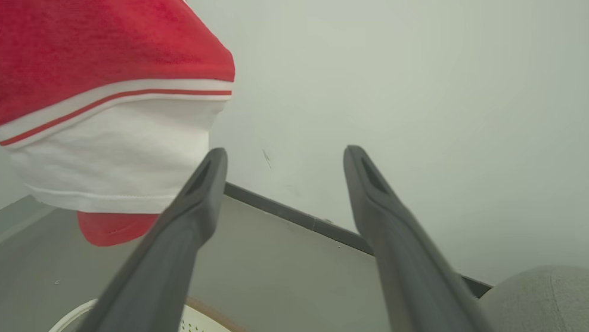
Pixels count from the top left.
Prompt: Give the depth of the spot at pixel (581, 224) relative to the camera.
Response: roughly 59.8 cm

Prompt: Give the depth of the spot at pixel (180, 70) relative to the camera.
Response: roughly 17.4 cm

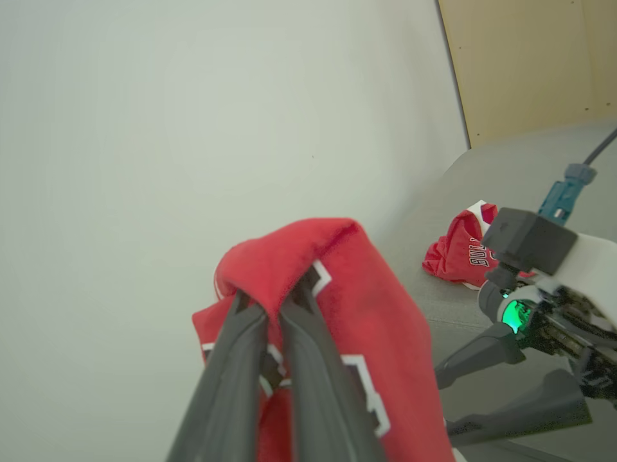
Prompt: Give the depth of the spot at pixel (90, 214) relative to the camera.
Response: roughly 44.3 cm

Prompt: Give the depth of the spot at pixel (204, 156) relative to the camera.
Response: roughly 57.1 cm

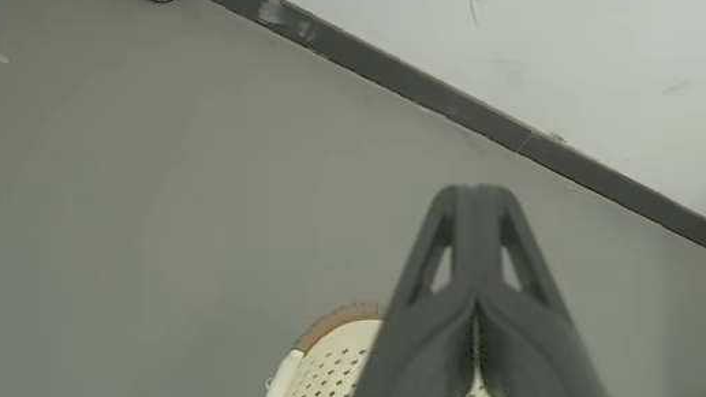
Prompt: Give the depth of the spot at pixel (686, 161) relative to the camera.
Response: roughly 83.0 cm

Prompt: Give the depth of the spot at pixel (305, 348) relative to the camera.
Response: roughly 43.4 cm

